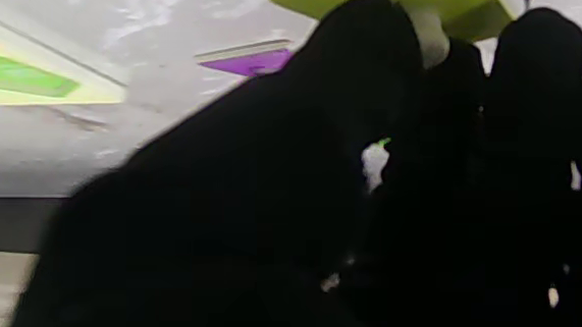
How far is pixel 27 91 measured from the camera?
0.290 m

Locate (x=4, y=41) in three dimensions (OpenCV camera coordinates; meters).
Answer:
(-0.103, -0.046, 0.230)

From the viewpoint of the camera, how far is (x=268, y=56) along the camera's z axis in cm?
22.0

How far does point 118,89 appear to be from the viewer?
283mm

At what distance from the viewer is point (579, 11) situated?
6.27 inches

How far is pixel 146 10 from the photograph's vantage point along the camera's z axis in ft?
0.650

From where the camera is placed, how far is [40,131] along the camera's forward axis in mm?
393

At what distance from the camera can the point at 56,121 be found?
0.365m

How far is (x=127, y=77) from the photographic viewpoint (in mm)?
270

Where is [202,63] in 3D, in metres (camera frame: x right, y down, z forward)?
(-0.034, -0.041, 0.235)

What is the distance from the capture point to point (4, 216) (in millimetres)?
734
